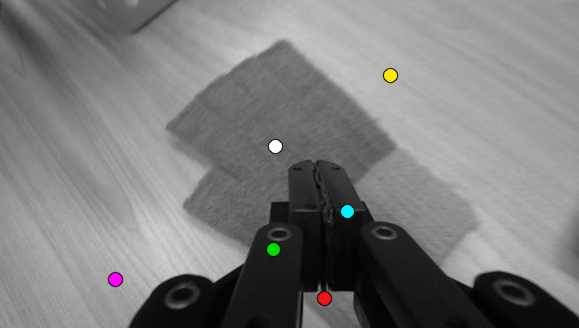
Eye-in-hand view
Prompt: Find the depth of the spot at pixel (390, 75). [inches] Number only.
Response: 7.3

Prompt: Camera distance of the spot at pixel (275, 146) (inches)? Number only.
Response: 6.4

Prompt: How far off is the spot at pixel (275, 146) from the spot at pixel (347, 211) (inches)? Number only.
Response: 3.7

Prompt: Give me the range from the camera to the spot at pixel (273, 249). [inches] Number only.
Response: 2.5

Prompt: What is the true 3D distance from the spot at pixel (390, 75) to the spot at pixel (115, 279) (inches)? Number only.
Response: 7.6

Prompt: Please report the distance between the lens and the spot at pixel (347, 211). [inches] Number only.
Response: 2.9

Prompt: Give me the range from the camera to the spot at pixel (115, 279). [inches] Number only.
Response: 5.9

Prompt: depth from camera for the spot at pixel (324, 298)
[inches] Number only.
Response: 5.5

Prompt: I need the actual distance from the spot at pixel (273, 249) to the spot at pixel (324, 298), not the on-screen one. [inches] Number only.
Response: 3.5

